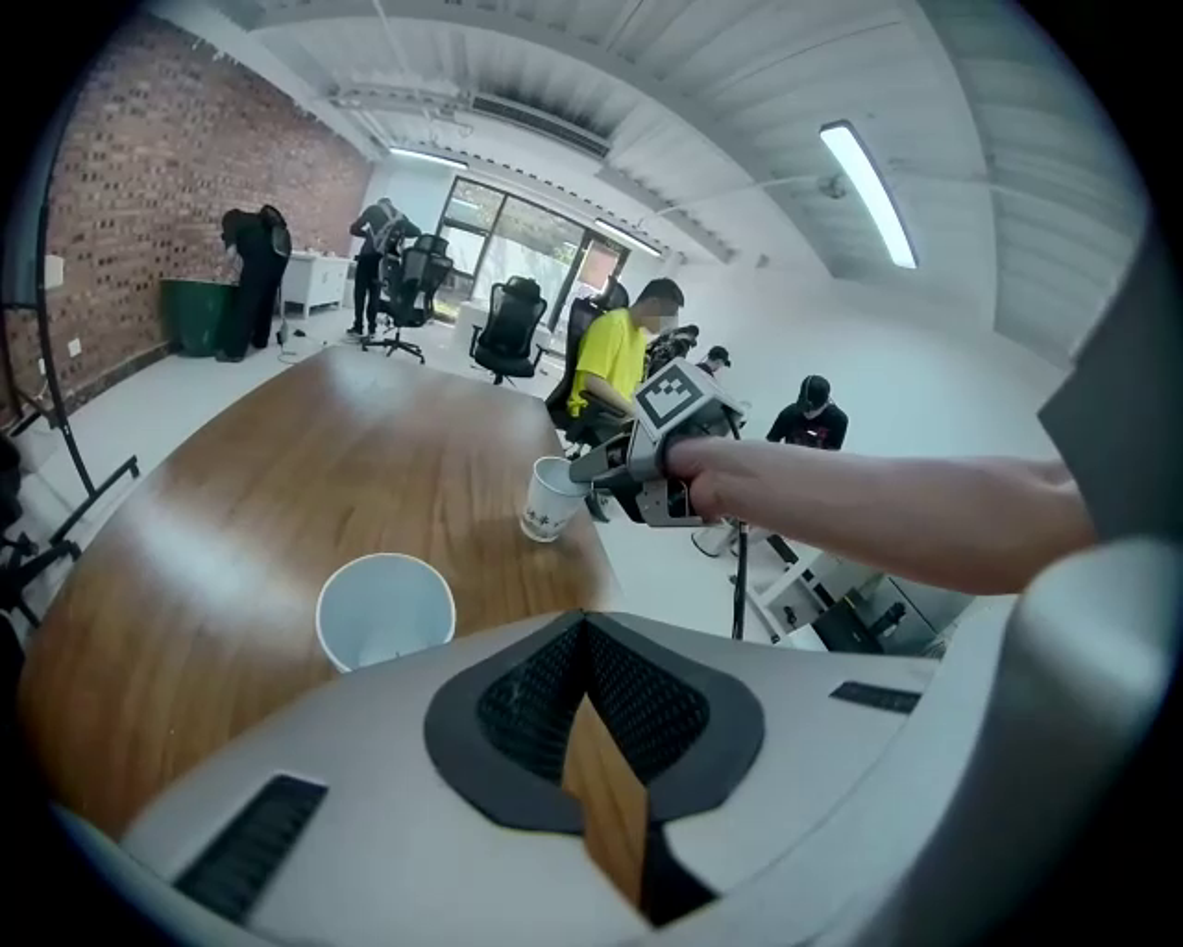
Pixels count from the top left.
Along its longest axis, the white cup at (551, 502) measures 4 inches.
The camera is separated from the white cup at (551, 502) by 12 inches.
